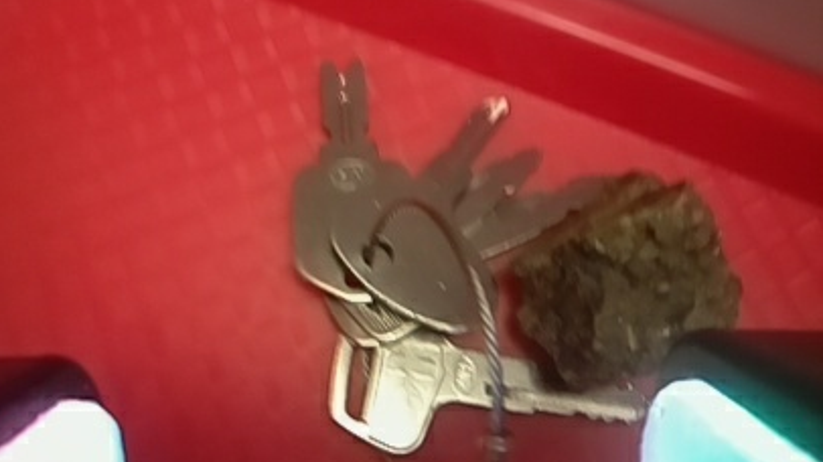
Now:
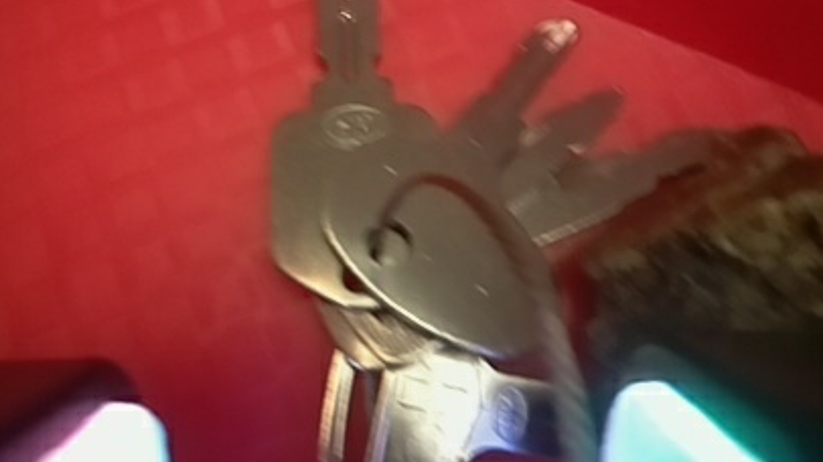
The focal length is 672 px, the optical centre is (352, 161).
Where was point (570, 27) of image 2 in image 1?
[504, 105]
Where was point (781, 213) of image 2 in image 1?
[631, 223]
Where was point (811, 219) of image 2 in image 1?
[649, 226]
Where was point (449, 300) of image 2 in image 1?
[420, 294]
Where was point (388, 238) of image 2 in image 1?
[376, 252]
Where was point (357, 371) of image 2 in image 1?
[356, 348]
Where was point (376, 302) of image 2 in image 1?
[369, 297]
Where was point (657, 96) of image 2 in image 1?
[567, 152]
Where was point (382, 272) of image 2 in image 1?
[373, 275]
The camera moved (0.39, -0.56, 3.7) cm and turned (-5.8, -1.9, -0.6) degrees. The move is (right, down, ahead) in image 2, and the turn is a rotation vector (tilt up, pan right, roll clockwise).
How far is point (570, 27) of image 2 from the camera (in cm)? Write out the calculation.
Match in image 1: (504, 105)
Lens distortion: small
Corrected for the turn = (504, 105) rotated by (5.8, 1.9, 0.6) degrees = (531, 37)
Parallax in x = 531 - 570 = -39 px
Pixels from centre = 531 - 352 = 179 px
Depth = (focal length * move right - pixels from centre * move ahead) / parallax = (672 * 0.39 - 179 * 3.7) / (-39) = (262.08 - 662.3) / (-39) = -400.22 / (-39) = 10.3 cm
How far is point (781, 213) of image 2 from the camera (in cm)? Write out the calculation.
Match in image 1: (631, 223)
Lens distortion: too large to triangulate
Depth ≈ 6.6 cm
